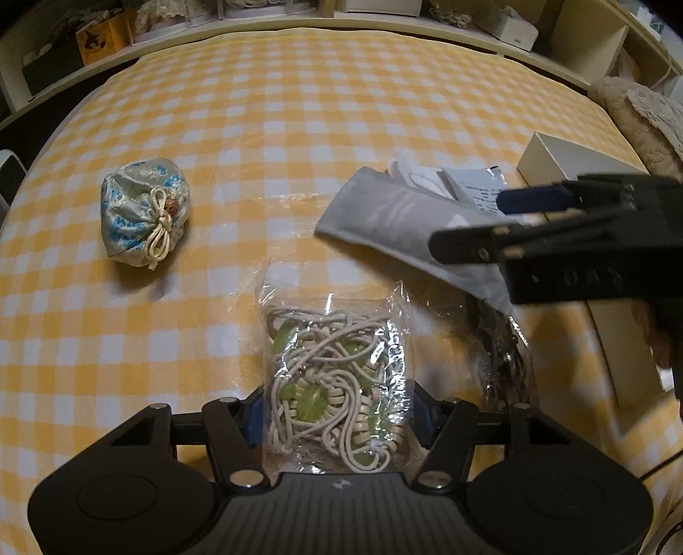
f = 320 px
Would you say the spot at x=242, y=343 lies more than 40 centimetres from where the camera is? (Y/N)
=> N.
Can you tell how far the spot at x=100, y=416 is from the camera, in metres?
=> 0.141 metres.
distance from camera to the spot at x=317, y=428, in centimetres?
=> 12.2 centimetres.
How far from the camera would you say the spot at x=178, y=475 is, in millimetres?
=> 56 millimetres.
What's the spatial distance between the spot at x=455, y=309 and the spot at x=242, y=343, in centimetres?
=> 13.5 centimetres.
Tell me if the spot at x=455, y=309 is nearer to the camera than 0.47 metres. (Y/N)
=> Y.
